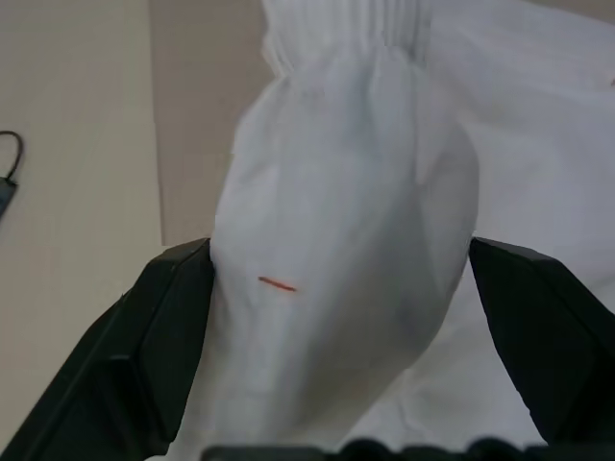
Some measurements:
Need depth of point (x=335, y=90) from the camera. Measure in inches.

Roughly 3.3 inches.

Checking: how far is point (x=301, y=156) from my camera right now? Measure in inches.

Roughly 3.2 inches from the viewpoint.

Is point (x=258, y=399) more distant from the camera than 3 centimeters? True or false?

true

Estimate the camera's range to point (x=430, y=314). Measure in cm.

Close to 9.0 centimeters.

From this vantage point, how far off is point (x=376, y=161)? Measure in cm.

That's 7.7 centimeters.

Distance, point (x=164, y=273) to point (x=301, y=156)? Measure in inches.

About 1.4 inches, straight-line.

